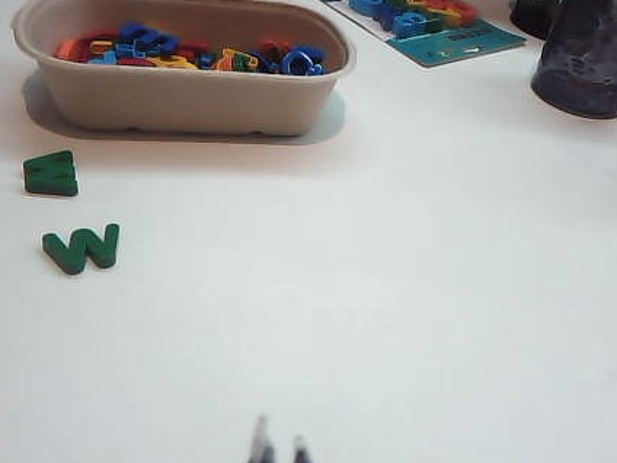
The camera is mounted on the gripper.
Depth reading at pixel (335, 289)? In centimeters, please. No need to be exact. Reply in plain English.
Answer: About 31 centimeters.
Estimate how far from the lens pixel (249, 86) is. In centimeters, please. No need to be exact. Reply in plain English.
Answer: About 36 centimeters.
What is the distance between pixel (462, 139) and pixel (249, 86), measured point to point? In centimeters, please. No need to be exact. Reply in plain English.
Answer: Looks like 15 centimeters.
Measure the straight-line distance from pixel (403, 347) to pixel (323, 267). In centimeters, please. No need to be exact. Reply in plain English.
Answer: I get 6 centimeters.
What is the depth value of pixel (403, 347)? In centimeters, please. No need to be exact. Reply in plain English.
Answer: I'd estimate 29 centimeters.
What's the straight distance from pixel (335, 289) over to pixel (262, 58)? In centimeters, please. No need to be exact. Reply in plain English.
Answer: Best guess: 19 centimeters.
